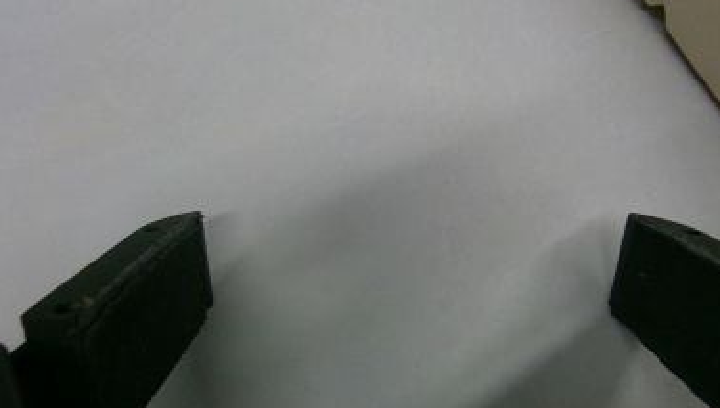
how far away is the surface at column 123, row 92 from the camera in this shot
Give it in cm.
14.8 cm.

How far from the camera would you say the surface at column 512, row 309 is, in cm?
11.7 cm.

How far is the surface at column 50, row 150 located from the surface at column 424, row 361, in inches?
5.4 in.

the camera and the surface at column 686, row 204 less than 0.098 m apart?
Nope.

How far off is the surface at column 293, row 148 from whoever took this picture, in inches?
5.4 in.

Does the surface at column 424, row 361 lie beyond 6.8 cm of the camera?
Yep.

